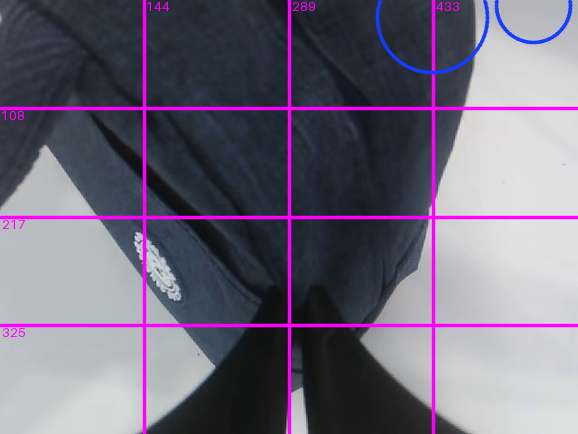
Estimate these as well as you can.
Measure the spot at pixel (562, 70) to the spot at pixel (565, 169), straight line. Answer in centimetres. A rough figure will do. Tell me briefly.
Somewhere around 10cm.
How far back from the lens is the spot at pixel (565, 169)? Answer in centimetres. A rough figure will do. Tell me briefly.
The camera is 27cm from the spot at pixel (565, 169).
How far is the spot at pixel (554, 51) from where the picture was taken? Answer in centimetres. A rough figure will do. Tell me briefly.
It's about 34cm away.
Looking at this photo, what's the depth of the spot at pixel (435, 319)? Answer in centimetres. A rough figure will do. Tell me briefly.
It's roughly 22cm from the lens.
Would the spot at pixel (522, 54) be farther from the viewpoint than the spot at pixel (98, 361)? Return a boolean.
true
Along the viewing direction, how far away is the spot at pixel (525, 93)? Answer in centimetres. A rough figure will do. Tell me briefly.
31cm, roughly.
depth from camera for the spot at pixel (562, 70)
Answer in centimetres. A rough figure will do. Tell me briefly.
Roughly 32cm from the viewpoint.
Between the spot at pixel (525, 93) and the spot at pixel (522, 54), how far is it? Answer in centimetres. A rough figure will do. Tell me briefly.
Somewhere around 4cm.
